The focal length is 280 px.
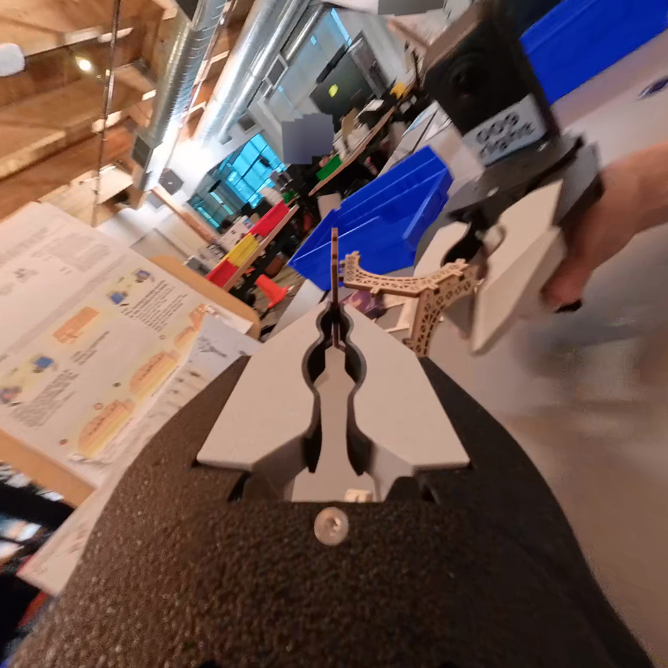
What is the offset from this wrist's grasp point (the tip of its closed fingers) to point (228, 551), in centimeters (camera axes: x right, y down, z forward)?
(-1.8, 5.1, -10.6)

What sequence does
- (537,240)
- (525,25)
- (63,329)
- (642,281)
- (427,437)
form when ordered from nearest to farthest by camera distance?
(427,437)
(537,240)
(642,281)
(63,329)
(525,25)

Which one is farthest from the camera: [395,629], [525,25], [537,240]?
[525,25]

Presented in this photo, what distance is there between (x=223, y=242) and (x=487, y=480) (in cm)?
266.2

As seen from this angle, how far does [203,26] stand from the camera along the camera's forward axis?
3.055 m

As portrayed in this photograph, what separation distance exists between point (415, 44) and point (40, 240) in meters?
1.043

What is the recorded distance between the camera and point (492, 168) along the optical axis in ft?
0.645

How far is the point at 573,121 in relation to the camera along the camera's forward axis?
42.3 cm

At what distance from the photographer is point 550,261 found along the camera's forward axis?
124 mm

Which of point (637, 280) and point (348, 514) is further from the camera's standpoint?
point (637, 280)

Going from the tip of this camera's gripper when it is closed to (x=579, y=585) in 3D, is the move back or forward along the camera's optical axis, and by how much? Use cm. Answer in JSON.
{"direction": "back", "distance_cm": 10.6}

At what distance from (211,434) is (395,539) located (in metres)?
0.048

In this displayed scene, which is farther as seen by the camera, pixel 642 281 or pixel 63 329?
pixel 63 329

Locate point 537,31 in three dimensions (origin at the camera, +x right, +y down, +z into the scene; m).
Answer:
(0.430, -0.641, 0.593)

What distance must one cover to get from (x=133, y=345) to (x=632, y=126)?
2.315 ft

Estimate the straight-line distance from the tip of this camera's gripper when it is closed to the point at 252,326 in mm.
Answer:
346

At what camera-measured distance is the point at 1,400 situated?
1.173 feet

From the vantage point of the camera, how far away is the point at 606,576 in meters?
0.133

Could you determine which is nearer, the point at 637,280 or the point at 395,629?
the point at 395,629

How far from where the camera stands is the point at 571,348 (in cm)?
21.2

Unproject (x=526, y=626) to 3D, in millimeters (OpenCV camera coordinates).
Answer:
(27, 41, 40)

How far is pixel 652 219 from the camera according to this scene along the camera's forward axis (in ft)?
0.575

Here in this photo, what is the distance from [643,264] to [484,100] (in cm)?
17.8

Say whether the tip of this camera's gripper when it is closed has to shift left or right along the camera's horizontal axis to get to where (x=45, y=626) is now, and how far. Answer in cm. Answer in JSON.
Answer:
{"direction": "left", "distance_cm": 4.4}

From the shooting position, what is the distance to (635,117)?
13.19 inches

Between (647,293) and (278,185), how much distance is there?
541.2cm

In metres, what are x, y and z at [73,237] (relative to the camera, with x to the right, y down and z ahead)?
(-0.429, -0.160, 0.462)
